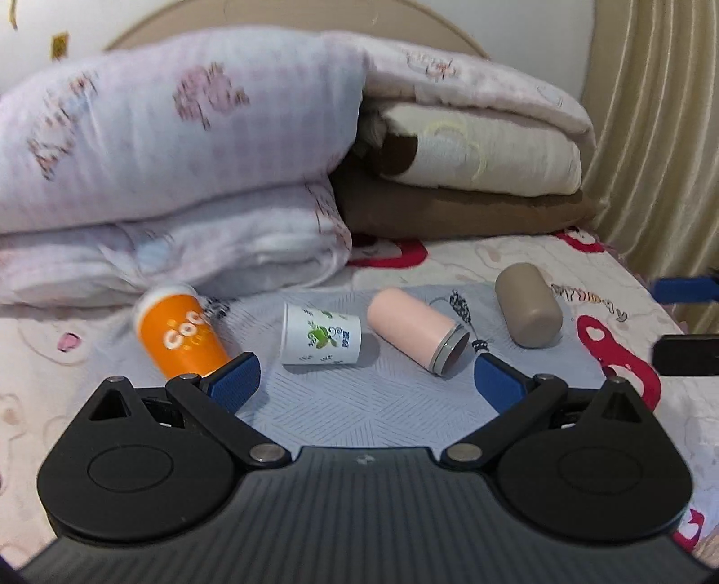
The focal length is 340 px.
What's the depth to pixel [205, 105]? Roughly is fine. 30cm.
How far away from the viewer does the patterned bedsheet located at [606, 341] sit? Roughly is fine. 46cm.
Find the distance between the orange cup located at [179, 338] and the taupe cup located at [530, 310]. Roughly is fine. 39cm.
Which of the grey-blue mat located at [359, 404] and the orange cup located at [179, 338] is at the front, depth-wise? The orange cup.
